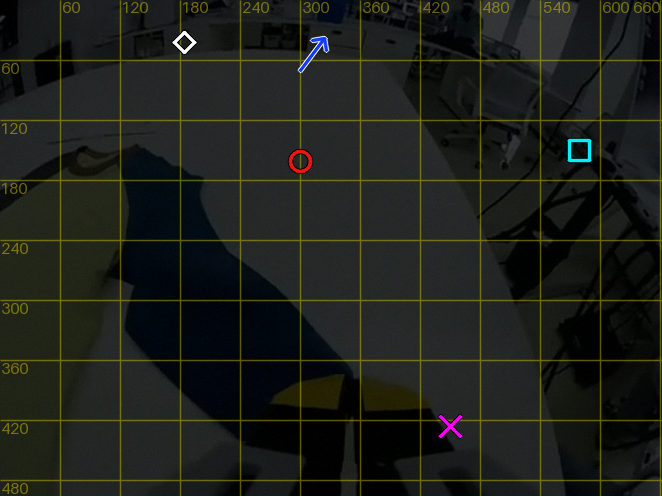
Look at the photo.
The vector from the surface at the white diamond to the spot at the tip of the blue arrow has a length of 1.08 metres.
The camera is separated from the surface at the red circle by 0.35 metres.
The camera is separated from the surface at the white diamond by 1.63 metres.
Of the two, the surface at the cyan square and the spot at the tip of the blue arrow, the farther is the surface at the cyan square.
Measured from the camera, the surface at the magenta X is 0.16 metres away.
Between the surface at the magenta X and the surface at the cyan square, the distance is 3.27 metres.
